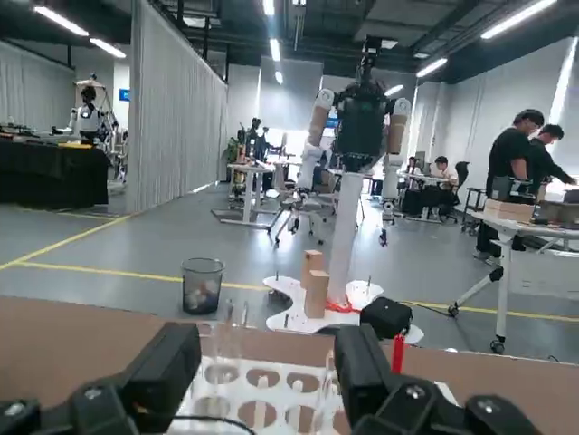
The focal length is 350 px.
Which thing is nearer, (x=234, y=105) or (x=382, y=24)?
(x=382, y=24)

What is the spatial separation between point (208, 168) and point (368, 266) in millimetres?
5157

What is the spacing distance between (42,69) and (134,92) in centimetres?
388.3

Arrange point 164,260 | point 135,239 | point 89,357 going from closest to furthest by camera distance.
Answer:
point 89,357
point 164,260
point 135,239

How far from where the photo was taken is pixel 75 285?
89.43 inches

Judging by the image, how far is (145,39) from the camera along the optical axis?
13.701 ft

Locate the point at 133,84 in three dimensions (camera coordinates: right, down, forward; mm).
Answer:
(-1915, -1643, 4187)

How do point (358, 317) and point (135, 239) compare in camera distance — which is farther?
point (135, 239)

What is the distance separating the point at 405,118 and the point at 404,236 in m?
3.268

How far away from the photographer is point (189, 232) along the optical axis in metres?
3.906

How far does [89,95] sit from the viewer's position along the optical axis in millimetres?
5131

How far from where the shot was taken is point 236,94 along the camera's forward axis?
23.608 feet

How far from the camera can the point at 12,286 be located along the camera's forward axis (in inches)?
85.06

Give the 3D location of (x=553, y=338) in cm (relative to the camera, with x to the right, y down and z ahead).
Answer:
(169.3, 76.0, 225.1)

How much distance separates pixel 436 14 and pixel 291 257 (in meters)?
5.156

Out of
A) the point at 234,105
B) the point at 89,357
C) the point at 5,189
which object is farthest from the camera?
the point at 234,105

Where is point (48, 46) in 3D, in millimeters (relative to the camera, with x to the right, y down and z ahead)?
(-4655, -3328, 6623)

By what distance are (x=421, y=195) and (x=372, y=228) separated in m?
1.860

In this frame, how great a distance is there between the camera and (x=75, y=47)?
6633 millimetres

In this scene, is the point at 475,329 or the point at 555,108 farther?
the point at 555,108

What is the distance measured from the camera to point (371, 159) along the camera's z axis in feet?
6.288

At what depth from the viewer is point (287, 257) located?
11.120 ft

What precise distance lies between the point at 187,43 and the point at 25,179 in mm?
3111
